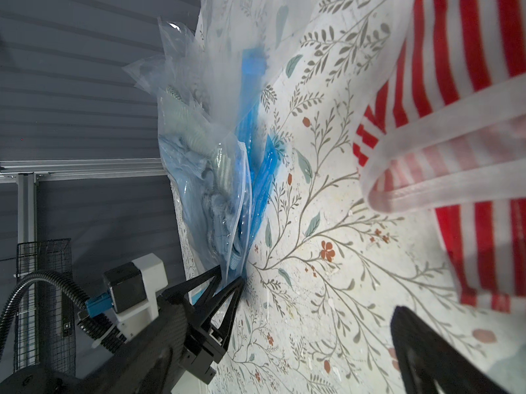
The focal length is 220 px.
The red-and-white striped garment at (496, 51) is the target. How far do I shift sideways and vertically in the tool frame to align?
Move the gripper 2.8 in to the right and 3.7 in up.
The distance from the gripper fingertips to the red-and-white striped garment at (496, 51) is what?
Close to 4.8 in.
